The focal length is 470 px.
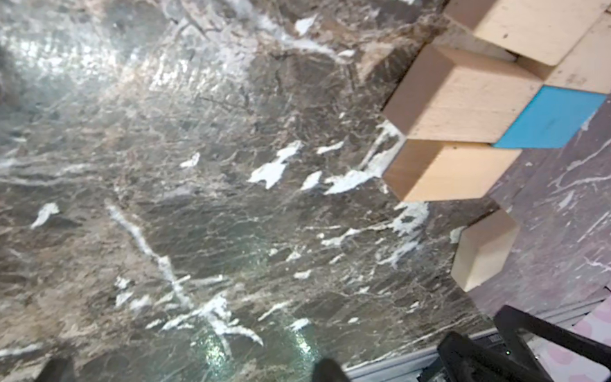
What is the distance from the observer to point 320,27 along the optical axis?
5.39 inches

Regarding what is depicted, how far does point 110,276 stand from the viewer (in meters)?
0.164

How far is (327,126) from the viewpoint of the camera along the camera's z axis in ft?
0.567

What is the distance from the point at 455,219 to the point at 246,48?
8.00 inches

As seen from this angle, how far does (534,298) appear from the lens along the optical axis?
1.901 ft

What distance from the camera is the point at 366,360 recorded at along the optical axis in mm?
418

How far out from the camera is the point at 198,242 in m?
0.179

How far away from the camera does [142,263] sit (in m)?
0.169

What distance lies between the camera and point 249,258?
20.7 centimetres

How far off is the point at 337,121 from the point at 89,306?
0.113 m

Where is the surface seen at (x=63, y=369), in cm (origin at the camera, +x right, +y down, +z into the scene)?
(-4.5, 3.1, 8.3)

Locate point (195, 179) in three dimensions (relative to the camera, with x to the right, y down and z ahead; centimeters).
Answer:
(-3.7, -0.3, 15.3)

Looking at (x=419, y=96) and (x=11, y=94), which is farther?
(x=419, y=96)

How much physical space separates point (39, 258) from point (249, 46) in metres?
0.091

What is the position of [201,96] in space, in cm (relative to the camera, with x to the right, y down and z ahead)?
(-3.0, -2.5, 12.9)

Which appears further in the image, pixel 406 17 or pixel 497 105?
pixel 497 105

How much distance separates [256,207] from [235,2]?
0.086 metres

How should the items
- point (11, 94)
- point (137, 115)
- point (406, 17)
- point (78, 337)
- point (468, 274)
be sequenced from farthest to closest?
point (468, 274)
point (78, 337)
point (406, 17)
point (137, 115)
point (11, 94)

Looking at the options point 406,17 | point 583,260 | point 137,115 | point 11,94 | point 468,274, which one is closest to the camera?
point 11,94

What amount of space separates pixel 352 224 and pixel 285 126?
8.9cm

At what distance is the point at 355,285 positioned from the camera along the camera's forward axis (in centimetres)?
29.3

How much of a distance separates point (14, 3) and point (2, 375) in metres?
0.148

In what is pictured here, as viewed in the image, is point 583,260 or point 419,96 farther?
point 583,260
